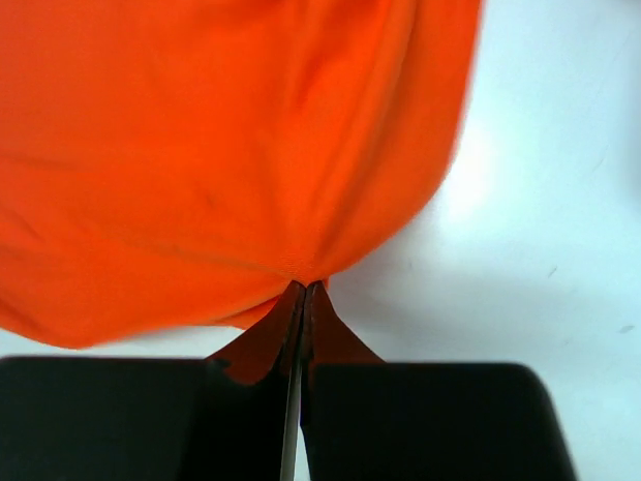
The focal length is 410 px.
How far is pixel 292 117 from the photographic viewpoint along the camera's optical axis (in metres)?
0.250

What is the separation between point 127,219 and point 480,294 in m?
0.229

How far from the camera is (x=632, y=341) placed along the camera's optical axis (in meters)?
0.233

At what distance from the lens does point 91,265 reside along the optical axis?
268 mm

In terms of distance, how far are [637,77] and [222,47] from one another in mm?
248

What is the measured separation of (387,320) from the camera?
0.853 ft

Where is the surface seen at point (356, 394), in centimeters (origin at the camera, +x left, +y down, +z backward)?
(-0.3, 1.2, -3.2)

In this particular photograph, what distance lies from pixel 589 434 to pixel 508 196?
0.153 m

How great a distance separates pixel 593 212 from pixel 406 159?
115 mm

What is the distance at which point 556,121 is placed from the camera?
0.238 metres

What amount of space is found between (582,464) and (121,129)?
362 millimetres

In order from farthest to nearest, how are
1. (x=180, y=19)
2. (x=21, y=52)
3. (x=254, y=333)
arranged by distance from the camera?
(x=21, y=52) > (x=180, y=19) > (x=254, y=333)

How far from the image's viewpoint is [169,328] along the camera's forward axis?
10.51 inches

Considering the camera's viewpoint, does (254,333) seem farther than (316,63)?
No

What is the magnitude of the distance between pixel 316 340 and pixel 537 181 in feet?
0.686

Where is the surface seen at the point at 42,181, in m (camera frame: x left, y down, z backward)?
(0.189, -0.040, -0.276)

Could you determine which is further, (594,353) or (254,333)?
(594,353)

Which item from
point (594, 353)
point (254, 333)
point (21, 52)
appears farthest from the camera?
point (21, 52)

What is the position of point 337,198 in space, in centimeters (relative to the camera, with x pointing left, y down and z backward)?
(-1.0, -2.5, -23.7)

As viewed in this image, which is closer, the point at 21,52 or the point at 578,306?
the point at 578,306

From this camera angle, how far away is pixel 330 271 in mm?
255

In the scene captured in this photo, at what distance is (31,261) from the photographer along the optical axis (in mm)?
273

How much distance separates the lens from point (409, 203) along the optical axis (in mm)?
250
